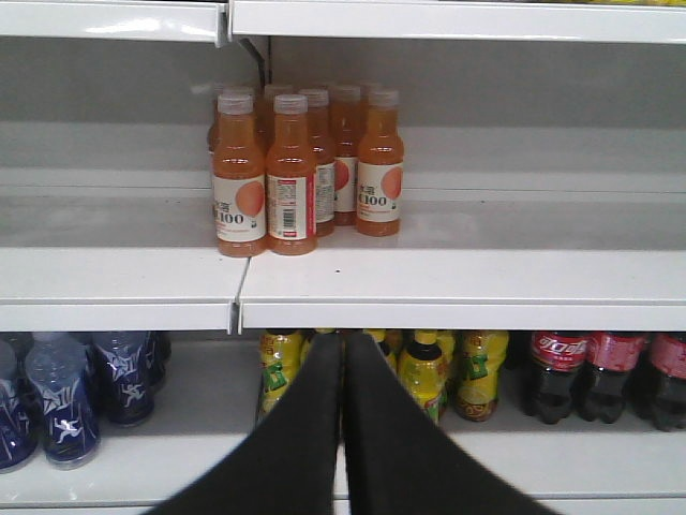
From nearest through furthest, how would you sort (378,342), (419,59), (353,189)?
(378,342)
(353,189)
(419,59)

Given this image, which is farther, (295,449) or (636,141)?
(636,141)

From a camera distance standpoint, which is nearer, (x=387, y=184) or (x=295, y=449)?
(x=295, y=449)

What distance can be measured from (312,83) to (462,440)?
597 mm

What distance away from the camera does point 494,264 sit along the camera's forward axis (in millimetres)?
678

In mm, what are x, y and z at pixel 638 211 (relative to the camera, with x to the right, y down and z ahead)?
(485, -51, 870)

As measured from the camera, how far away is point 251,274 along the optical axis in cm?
64.0

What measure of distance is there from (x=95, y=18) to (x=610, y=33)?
44.9cm

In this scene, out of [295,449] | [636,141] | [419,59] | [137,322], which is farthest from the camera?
[636,141]

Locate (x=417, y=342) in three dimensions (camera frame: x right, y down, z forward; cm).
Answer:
(10.3, 13.5, 71.3)

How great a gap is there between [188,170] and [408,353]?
1.519 feet

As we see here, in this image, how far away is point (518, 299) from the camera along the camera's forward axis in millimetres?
596

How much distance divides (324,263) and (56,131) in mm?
503

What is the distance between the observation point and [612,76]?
0.835 m

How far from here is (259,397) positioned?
888mm

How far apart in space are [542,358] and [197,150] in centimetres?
63.0

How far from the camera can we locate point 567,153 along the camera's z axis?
2.901ft

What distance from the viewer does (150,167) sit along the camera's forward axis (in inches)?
34.18

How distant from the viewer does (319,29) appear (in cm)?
45.8

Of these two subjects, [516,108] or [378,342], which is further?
[516,108]

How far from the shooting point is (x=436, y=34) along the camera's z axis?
465 mm

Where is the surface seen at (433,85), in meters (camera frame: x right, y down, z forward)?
(0.146, -0.248, 0.837)

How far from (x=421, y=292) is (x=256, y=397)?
0.416 meters
